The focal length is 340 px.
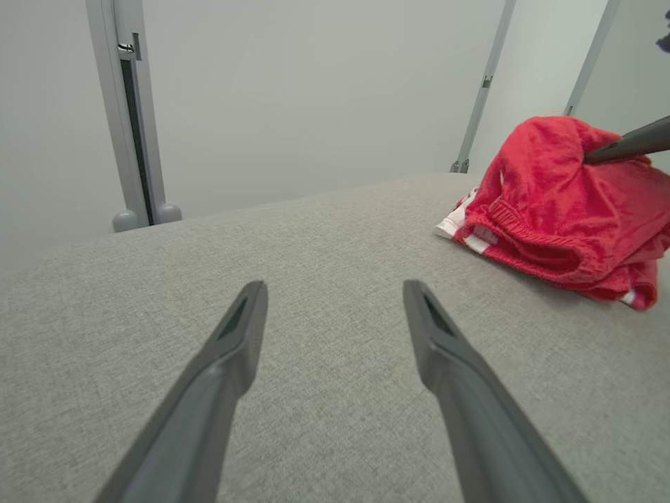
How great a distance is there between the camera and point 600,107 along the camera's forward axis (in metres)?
0.95

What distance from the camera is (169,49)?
19.72 inches

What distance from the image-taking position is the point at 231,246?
10.87 inches

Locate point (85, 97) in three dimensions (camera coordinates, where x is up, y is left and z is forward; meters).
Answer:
(0.212, 0.344, 0.464)

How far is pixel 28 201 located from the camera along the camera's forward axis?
47.9cm

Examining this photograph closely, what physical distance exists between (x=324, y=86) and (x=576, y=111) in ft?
2.64

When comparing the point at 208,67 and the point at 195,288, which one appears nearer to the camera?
the point at 195,288

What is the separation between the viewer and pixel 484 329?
0.714ft

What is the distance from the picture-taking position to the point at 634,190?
0.27 meters

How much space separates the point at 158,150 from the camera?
56.1 cm

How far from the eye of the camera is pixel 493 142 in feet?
3.87

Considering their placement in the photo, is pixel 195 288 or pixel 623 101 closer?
pixel 195 288

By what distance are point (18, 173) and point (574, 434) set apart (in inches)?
25.53

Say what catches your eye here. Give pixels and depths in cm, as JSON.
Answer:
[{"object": "garment", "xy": [559, 202], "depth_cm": 28.1}, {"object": "grey post", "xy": [130, 105], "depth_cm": 51.5}]

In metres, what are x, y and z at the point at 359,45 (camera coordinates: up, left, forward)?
(0.430, -0.050, 0.704)

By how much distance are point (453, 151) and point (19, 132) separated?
1.07 meters

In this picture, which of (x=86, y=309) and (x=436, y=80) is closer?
(x=86, y=309)

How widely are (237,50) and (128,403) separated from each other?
57.8 centimetres
